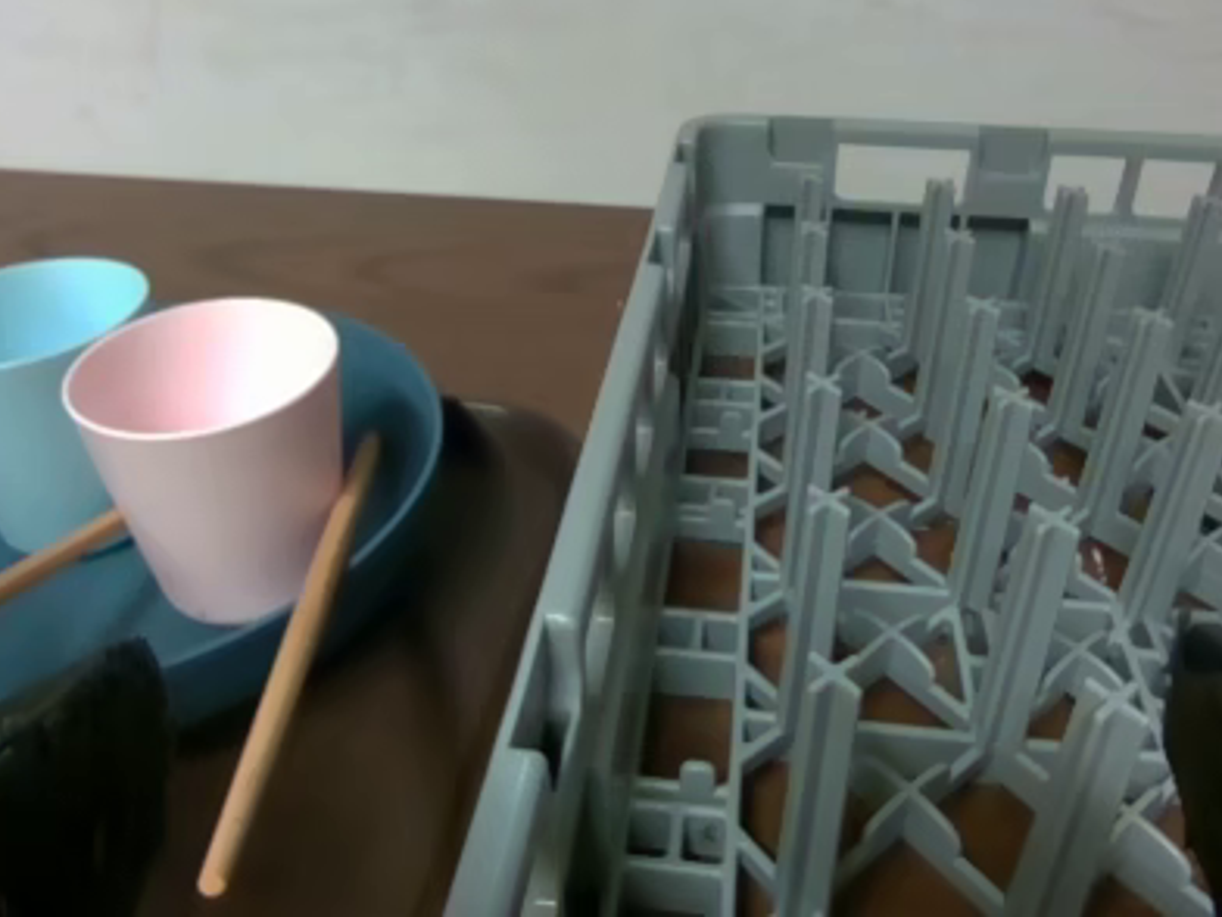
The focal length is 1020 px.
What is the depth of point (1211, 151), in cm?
44.3
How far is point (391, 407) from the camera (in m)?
0.368
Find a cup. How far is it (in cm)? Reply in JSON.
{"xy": [207, 388], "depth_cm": 32.8}
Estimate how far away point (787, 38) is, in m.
0.565
